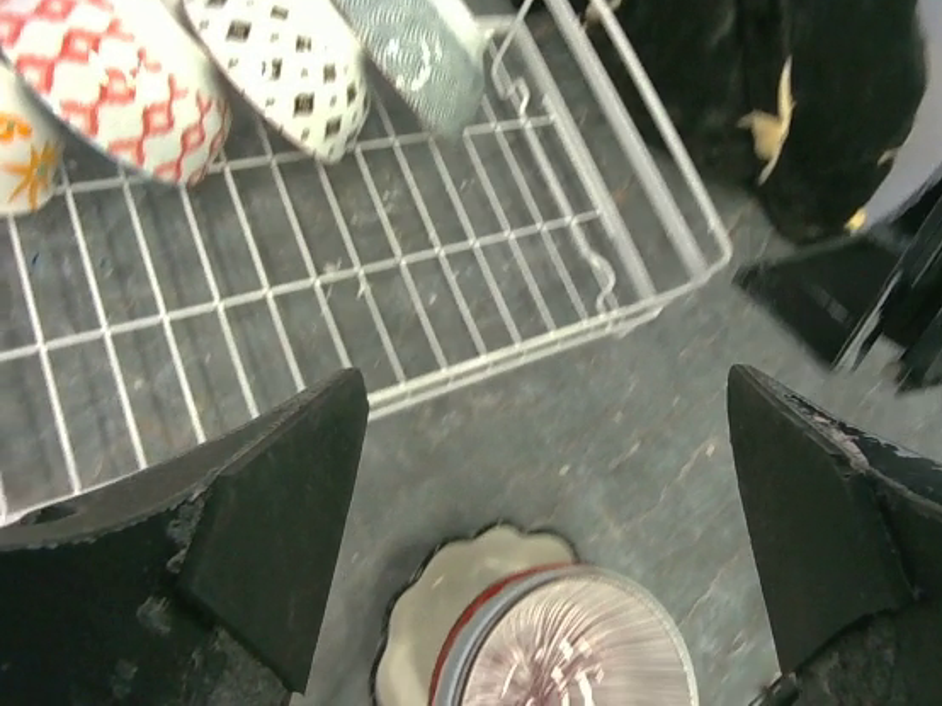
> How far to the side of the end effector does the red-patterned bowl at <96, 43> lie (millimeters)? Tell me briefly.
That's 199 millimetres left.
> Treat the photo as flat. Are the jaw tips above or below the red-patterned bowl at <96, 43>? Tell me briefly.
In the photo, the jaw tips are below the red-patterned bowl at <96, 43>.
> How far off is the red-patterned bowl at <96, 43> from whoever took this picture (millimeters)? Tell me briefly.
About 290 millimetres.
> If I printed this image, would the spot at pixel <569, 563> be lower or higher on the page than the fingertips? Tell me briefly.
The spot at pixel <569, 563> is lower in the image.
